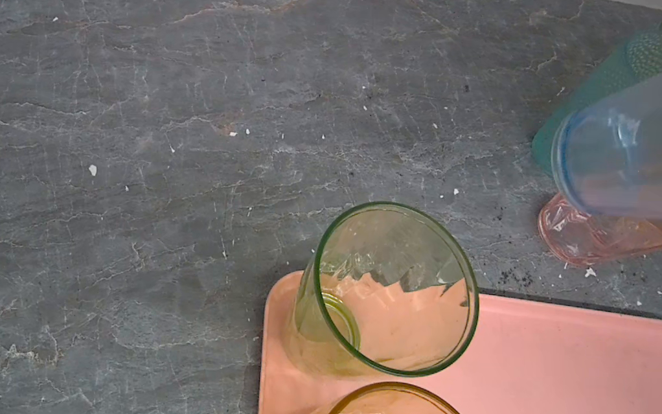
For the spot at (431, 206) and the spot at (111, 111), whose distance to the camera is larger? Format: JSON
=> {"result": "spot at (431, 206)"}
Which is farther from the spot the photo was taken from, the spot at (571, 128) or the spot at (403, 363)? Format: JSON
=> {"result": "spot at (571, 128)"}
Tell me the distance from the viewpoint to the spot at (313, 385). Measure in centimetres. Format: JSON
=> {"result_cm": 32.8}
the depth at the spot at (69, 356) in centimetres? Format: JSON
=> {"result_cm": 28.1}
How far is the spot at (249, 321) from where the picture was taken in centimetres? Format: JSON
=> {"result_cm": 33.5}
